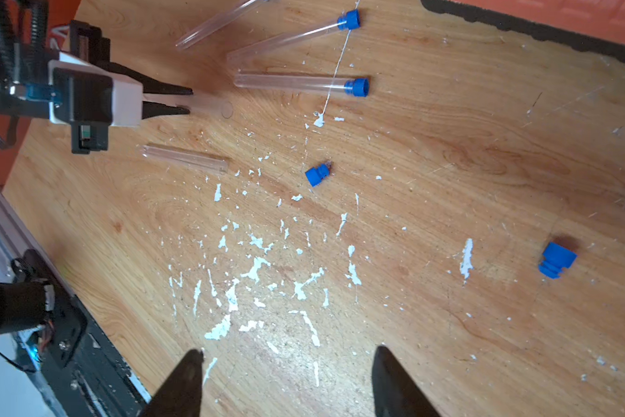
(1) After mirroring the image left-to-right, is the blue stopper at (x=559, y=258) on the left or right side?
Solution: left
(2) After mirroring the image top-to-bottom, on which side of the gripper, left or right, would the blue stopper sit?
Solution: right
